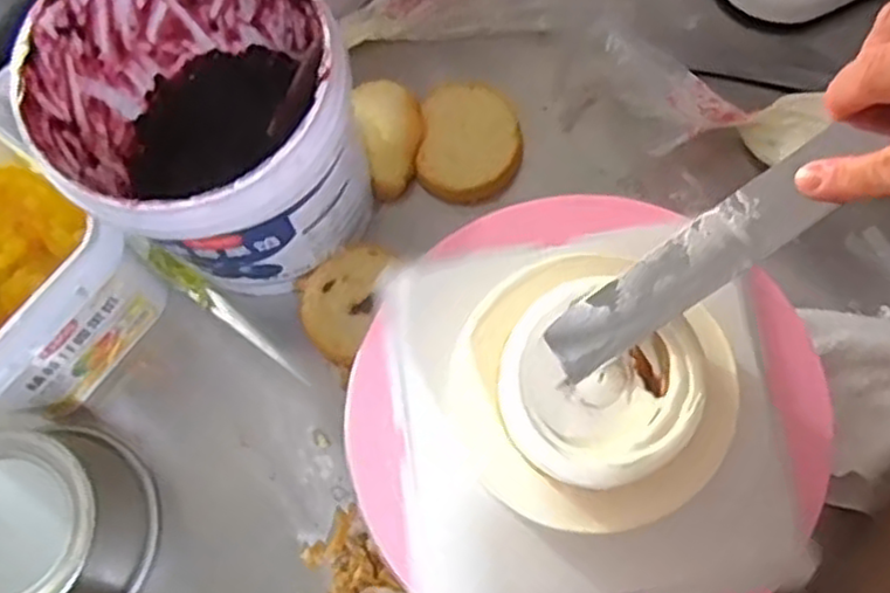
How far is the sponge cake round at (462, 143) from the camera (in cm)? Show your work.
Opposite edges: (470, 82), (470, 205)
Real size: about 10.2 cm
Size in pixels = 205 - 82 = 123 px
Focal length: about 790 px
Distance from the camera = focal length * real size / size in pixels = 790 * 10.2 / 123 = 65.5 cm
